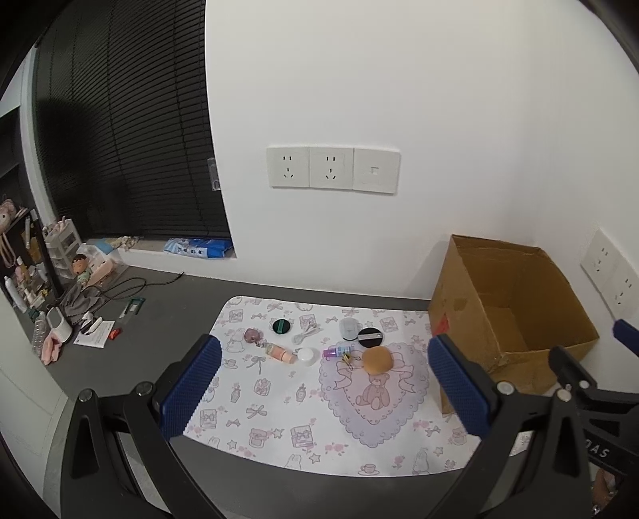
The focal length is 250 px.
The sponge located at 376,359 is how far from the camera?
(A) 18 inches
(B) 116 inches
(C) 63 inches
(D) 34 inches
A
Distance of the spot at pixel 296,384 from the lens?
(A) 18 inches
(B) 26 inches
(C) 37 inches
A
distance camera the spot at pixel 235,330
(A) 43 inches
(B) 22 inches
B
